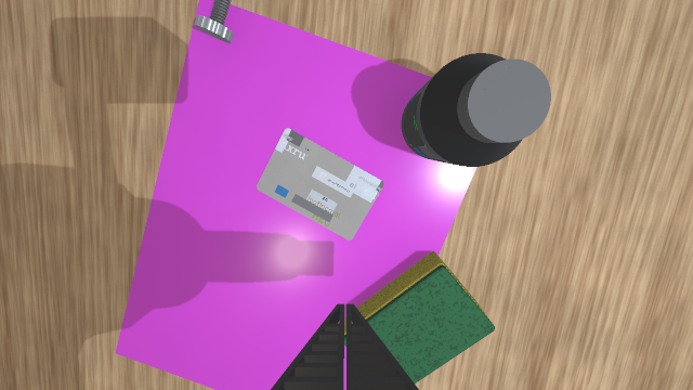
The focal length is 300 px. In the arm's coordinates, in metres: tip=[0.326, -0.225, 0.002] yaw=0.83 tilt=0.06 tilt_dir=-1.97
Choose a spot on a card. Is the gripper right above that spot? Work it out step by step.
Card: pixel (319, 184)
Where the gripper would land: (351, 255)
Gap right in the image ≈ -0.026 m
Gap up in the image ≈ 0.056 m
Image right, in the arm's axes = (cos(yaw), sin(yaw)) = (cos(0.83), sin(0.83)) = (0.675, 0.738)
Image up, in the arm's axes = (-sin(yaw), cos(yaw)) = (-0.738, 0.675)
Move = gap right × image right + gap up × image up = -0.026 × (0.675, 0.738) + 0.056 × (-0.738, 0.675) = (-0.059, 0.019) m
Target = tip + move = (0.326, -0.225) + (-0.059, 0.019) = (0.267, -0.206) m
Distance to move = √((-0.059)² + 0.019²) = 0.062 m
Lined up (within 0.02 m)? 0.062 ≥ 0.02, so no
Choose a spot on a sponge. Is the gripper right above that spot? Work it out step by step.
Sponge: pixel (426, 317)
Where the gripper would land: (351, 255)
Gap right in the image ≈ 0.053 m
Gap up in the image ≈ -0.031 m
Image right, in the arm's axes = (cos(yaw), sin(yaw)) = (cos(0.83), sin(0.83)) = (0.675, 0.738)
Image up, in the arm's axes = (-sin(yaw), cos(yaw)) = (-0.738, 0.675)
Move = gap right × image right + gap up × image up = 0.053 × (0.675, 0.738) + (-0.031) × (-0.738, 0.675) = (0.059, 0.018) m
Target = tip + move = (0.326, -0.225) + (0.059, 0.018) = (0.385, -0.207) m
Distance to move = √(0.059² + 0.018²) = 0.062 m
Lined up (within 0.02 m)? 0.062 ≥ 0.02, so no
